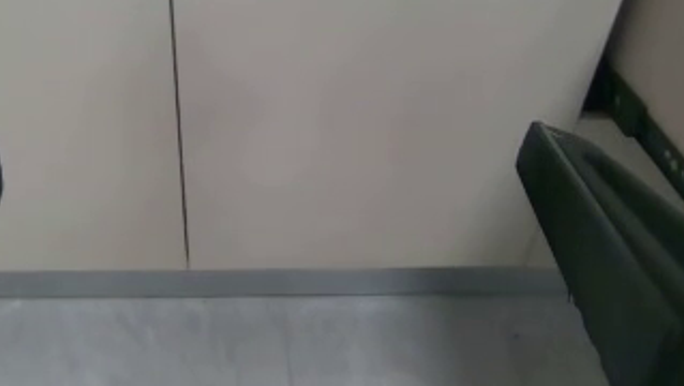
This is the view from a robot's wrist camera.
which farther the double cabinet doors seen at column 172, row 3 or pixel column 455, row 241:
Pixel column 455, row 241
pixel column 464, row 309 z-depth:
1017mm
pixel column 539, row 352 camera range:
970mm
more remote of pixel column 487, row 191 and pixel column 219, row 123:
Pixel column 487, row 191
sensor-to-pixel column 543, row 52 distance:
717mm
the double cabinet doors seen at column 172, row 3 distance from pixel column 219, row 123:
144mm
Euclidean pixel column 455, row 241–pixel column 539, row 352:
209mm
